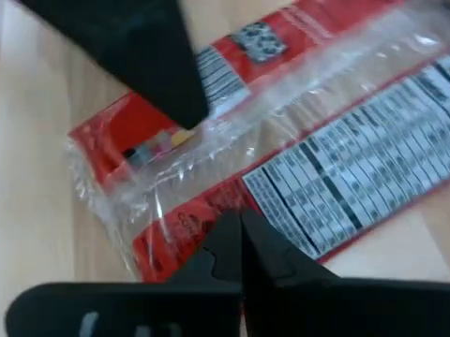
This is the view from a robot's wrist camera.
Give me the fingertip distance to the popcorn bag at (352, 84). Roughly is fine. 6 cm
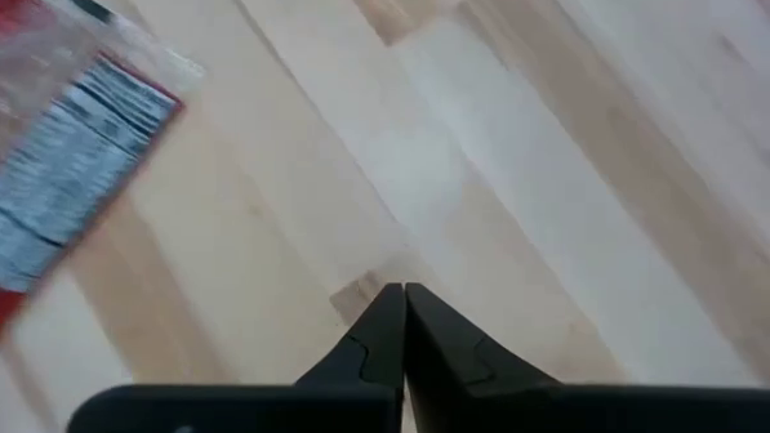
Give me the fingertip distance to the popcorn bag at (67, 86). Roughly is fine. 18 cm
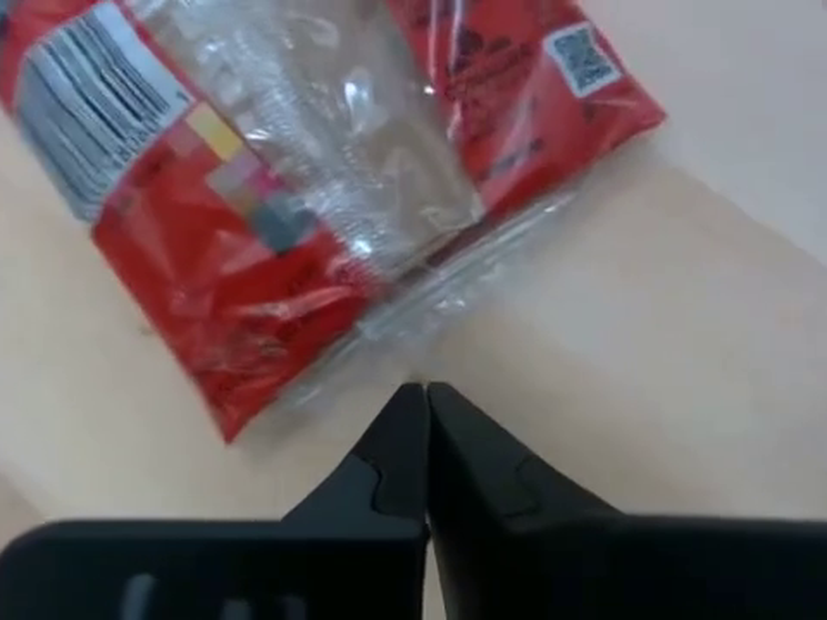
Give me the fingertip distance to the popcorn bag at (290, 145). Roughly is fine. 6 cm
